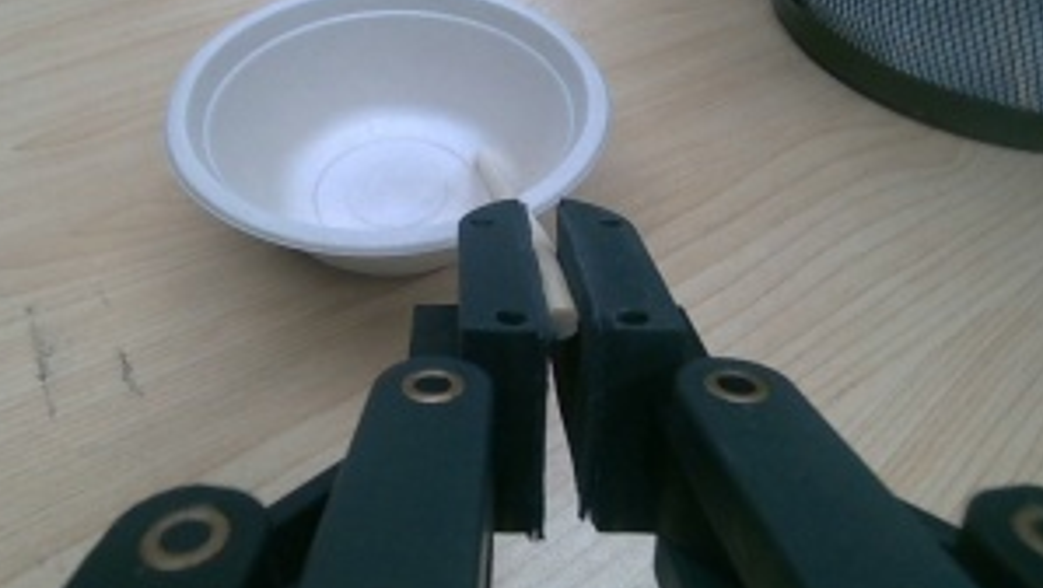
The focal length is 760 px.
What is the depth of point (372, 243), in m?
0.189
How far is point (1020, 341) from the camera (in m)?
0.223
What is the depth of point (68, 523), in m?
0.182
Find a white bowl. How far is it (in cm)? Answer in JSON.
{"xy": [351, 96], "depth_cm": 26.4}
